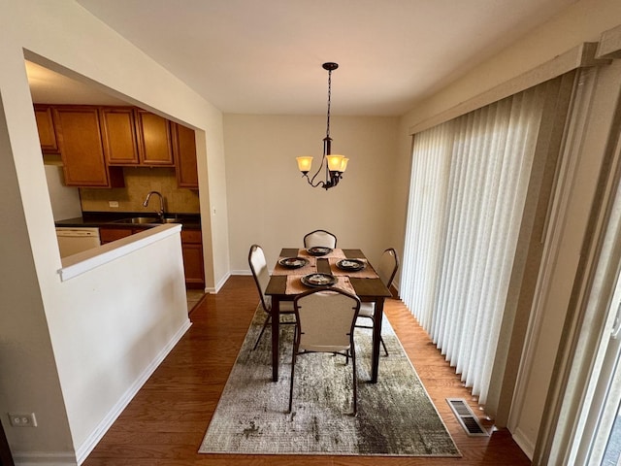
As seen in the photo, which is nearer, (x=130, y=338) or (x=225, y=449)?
(x=225, y=449)

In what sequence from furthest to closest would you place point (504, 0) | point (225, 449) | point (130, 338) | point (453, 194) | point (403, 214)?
point (403, 214)
point (453, 194)
point (130, 338)
point (225, 449)
point (504, 0)

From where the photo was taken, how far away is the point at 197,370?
7.80ft

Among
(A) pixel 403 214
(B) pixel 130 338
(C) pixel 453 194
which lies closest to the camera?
(B) pixel 130 338

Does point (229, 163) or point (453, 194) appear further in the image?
point (229, 163)

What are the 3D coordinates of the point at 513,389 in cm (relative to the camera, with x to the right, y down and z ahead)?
(130, 101, 177)

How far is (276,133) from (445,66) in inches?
100

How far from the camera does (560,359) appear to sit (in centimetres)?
141

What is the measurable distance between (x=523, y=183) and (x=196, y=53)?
2.42 metres

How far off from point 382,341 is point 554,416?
1.46m

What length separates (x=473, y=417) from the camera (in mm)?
1946

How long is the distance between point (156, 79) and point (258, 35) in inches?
42.9

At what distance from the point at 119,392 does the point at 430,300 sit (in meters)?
2.85

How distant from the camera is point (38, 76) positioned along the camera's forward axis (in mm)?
2469

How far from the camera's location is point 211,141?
12.0 ft

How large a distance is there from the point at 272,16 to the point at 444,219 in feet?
7.10

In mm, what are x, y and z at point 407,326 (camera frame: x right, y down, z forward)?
(1110, 1077, 3166)

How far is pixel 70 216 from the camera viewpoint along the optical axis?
13.4 ft

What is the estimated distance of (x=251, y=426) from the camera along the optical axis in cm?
184

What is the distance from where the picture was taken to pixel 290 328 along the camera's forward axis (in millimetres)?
3111

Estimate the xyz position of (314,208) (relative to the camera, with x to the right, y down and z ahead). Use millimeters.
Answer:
(70, -397, 4414)

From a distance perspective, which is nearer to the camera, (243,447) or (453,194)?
(243,447)

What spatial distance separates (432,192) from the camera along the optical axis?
2971mm
